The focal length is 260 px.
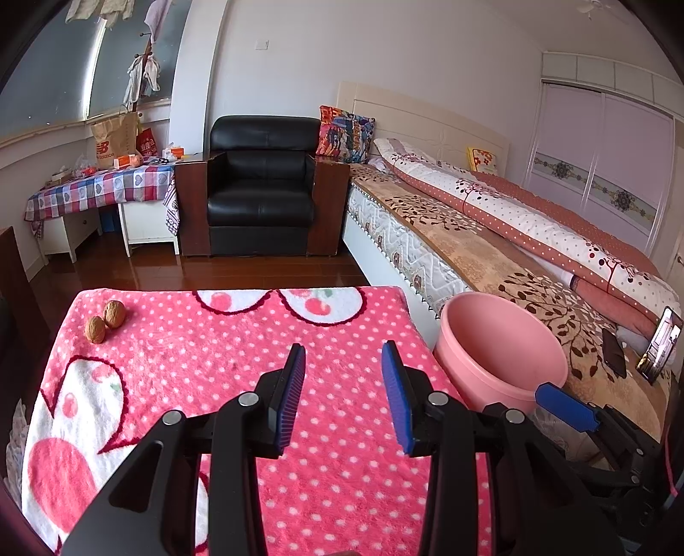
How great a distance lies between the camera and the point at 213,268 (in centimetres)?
127.0

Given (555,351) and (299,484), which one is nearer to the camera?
(299,484)

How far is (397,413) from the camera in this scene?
83 millimetres

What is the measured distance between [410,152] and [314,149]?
62.4 cm

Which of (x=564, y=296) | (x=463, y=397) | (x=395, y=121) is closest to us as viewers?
(x=463, y=397)

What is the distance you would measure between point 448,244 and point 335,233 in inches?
33.74

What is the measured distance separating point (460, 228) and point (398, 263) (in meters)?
0.25

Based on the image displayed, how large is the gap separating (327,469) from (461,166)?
2382mm

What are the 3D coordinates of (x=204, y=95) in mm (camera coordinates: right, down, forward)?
(-955, -1280, 1283)

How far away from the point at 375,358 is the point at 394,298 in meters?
0.12

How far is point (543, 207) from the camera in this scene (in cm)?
128.3

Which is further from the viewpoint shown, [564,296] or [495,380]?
[564,296]

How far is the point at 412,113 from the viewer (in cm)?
168.5

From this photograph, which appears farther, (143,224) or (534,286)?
(143,224)

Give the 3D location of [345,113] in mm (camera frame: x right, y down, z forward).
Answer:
(17, -1133, 1512)

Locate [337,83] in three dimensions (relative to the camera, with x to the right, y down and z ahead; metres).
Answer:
(-0.044, -1.444, 1.518)

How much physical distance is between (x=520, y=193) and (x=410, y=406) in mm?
1970

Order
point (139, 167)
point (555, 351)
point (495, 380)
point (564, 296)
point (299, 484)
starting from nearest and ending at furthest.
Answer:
point (299, 484), point (495, 380), point (555, 351), point (564, 296), point (139, 167)

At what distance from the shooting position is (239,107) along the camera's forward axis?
1467mm

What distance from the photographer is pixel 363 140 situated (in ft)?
5.26

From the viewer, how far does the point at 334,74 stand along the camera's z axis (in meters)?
1.48

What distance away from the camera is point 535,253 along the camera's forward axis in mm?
622

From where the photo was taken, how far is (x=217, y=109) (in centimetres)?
142.8
